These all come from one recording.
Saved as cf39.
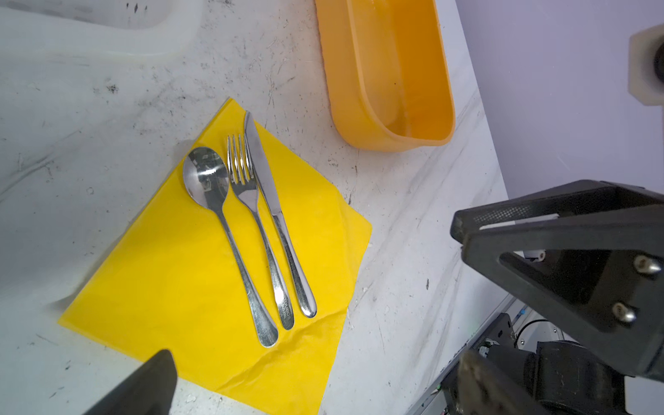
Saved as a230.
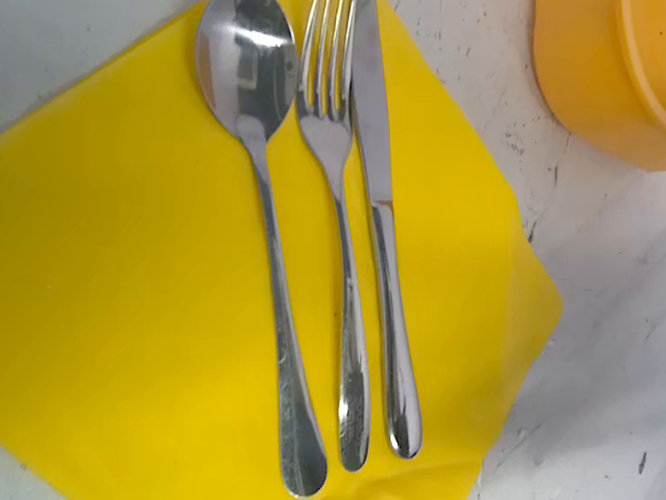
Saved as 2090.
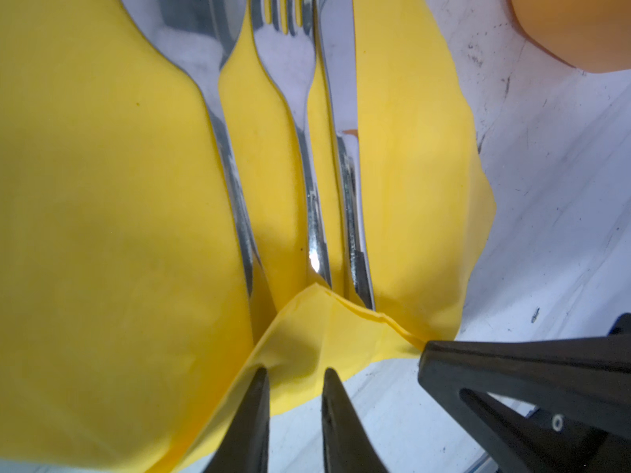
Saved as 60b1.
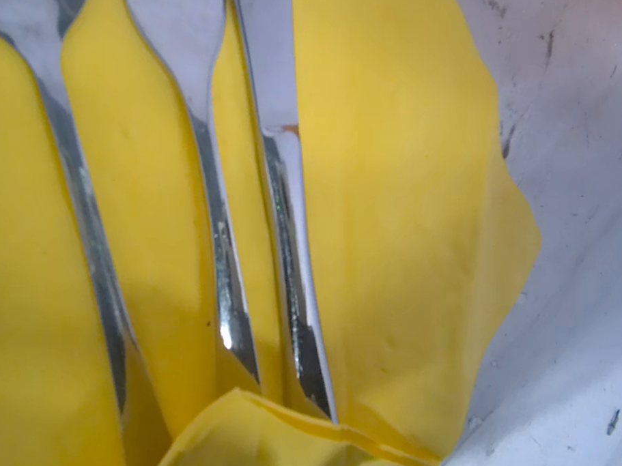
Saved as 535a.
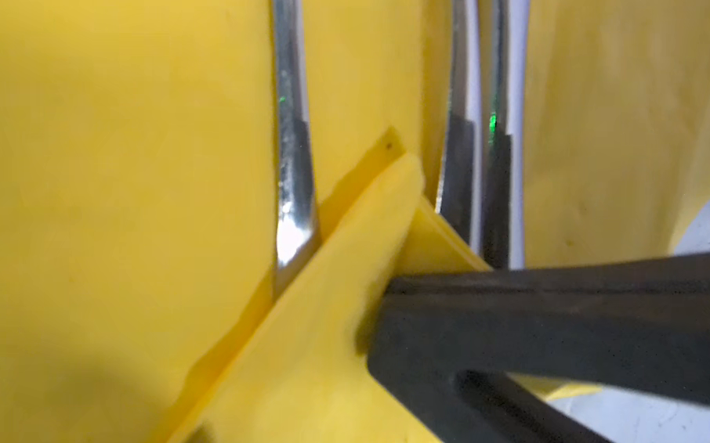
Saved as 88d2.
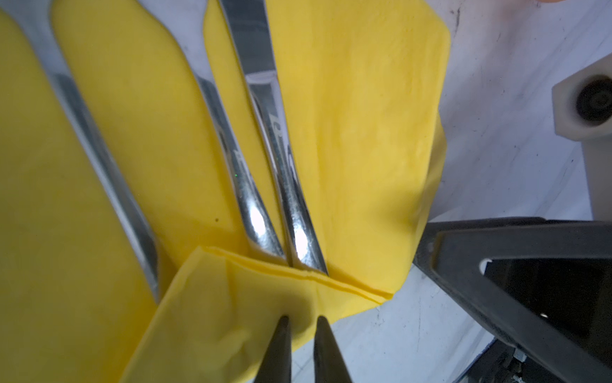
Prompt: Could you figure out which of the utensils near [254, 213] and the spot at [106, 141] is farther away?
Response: utensils near [254, 213]

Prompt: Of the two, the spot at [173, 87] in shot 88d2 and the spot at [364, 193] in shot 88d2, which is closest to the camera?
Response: spot at [173, 87] in shot 88d2

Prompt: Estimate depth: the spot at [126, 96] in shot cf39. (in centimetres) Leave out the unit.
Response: 20.5

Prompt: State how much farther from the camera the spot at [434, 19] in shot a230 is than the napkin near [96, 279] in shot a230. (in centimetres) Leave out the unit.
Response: 7.7

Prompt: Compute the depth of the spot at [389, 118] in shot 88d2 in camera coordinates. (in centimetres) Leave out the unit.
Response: 9.8

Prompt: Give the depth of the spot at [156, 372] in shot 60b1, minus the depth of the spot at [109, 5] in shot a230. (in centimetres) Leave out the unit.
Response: -10.9

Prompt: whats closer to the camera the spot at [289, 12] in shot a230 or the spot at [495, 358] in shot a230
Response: spot at [289, 12] in shot a230

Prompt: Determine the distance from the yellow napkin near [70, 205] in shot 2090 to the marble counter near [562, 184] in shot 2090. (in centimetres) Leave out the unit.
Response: 29.7

